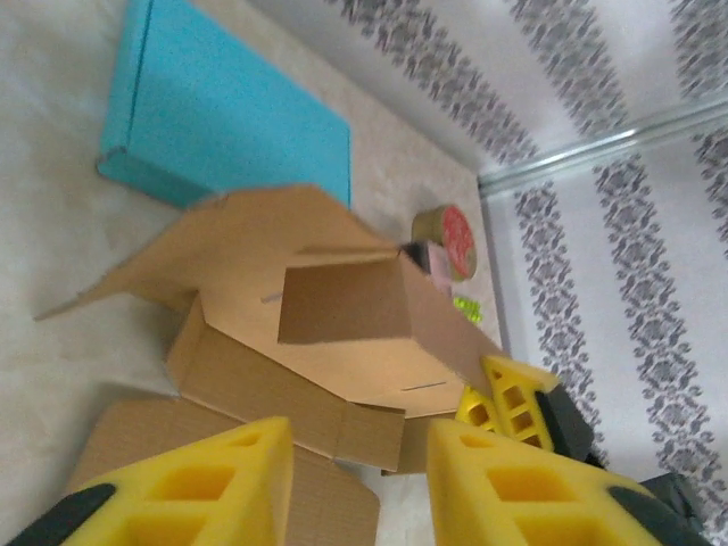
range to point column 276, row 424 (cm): 8.5
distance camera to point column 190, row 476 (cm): 7.1
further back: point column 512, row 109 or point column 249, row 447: point column 512, row 109
